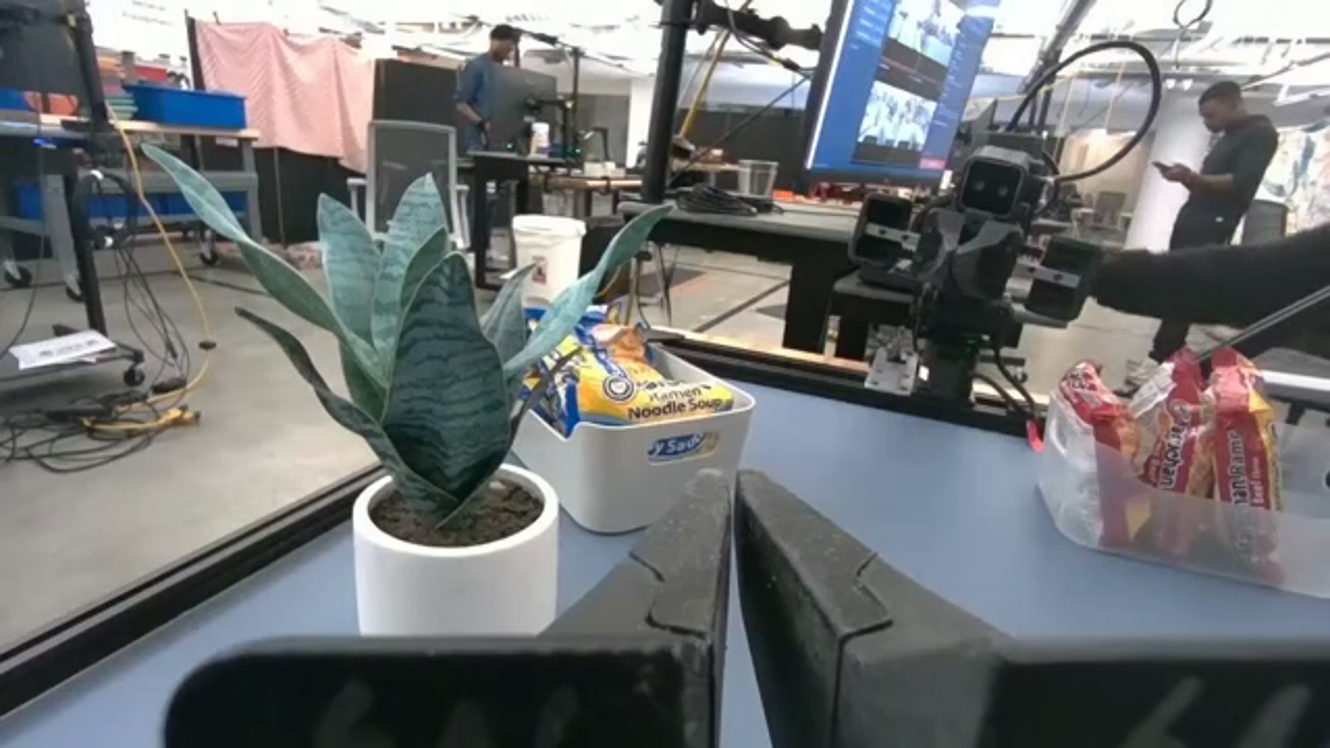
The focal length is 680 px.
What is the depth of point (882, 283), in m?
1.110
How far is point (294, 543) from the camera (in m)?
0.413
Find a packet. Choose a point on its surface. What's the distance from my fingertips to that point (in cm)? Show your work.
Where the fingertips would meet: at (733, 498), depth ≈ 11.0 cm
Packet: at (1243, 414), depth ≈ 43.9 cm
Forward = object depth - fingertip depth = 43.9 - 11.0 = 32.9 cm
Right of the fingertips ≈ 36.8 cm
Down from the fingertips ≈ 0.4 cm
Straight-line distance = sqrt(forward^2 + right^2 + down^2) = sqrt(32.9^2 + 36.8^2 + 0.4^2) = 49.4 cm
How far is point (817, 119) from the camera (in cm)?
96.4
